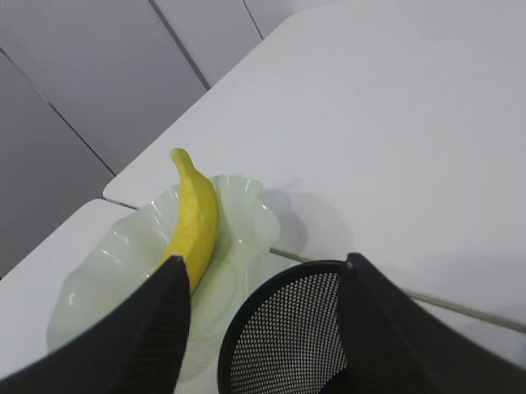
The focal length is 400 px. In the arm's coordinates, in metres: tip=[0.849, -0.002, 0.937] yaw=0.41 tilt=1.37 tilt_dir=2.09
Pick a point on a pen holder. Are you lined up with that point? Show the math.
Pen holder: at (288, 344)
Where the gripper would land if it went straight down: below the picture
Error right in the picture: about -0.030 m
Error up in the picture: about 0.033 m
Picture right, in the arm's axes = (cos(yaw), sin(yaw)) = (cos(0.41), sin(0.41)) = (0.917, 0.399)
Picture up, in the arm's axes = (-sin(yaw), cos(yaw)) = (-0.399, 0.917)
Move = error right * picture right + error up * picture up = -0.030 * (0.917, 0.399) + 0.033 * (-0.399, 0.917) = (-0.041, 0.018) m
Target = tip + move = (0.849, -0.002) + (-0.041, 0.018) = (0.808, 0.016) m
Length of the move = sqrt((-0.041)^2 + 0.018^2) = 0.045 m
Lined up (within 0.02 m)? 0.045 >= 0.02, so no
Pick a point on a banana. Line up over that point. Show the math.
Banana: at (196, 217)
Where the gripper would land if it went straight down: below the picture
Error right in the picture: about -0.126 m
Error up in the picture: about 0.203 m
Picture right, in the arm's axes = (cos(yaw), sin(yaw)) = (cos(0.41), sin(0.41)) = (0.917, 0.399)
Picture up, in the arm's axes = (-sin(yaw), cos(yaw)) = (-0.399, 0.917)
Move = error right * picture right + error up * picture up = -0.126 * (0.917, 0.399) + 0.203 * (-0.399, 0.917) = (-0.197, 0.136) m
Target = tip + move = (0.849, -0.002) + (-0.197, 0.136) = (0.652, 0.134) m
Length of the move = sqrt((-0.197)^2 + 0.136^2) = 0.239 m
Lined up already (within 0.02 m)? 0.239 >= 0.02, so no
